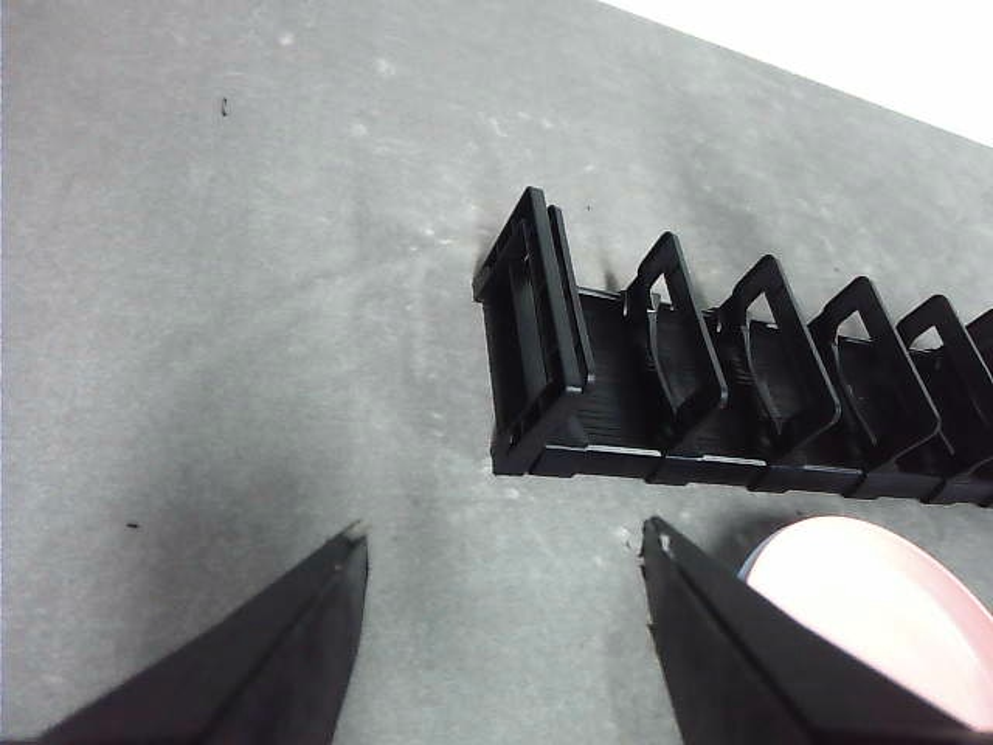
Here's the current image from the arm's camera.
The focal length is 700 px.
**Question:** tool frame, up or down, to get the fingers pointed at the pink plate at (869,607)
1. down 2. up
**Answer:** 1

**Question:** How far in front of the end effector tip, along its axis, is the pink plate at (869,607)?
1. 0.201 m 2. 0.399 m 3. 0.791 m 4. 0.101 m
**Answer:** 1

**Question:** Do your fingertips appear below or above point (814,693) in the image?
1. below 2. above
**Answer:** 2

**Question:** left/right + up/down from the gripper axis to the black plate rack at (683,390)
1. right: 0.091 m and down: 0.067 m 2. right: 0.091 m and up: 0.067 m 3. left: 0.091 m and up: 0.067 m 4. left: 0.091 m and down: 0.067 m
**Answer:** 1

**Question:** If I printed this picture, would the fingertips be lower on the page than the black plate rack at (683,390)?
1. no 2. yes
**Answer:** 2

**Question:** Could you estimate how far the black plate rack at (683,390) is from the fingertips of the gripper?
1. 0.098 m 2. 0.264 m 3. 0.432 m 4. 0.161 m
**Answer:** 2

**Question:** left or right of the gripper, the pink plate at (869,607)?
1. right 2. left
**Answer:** 1

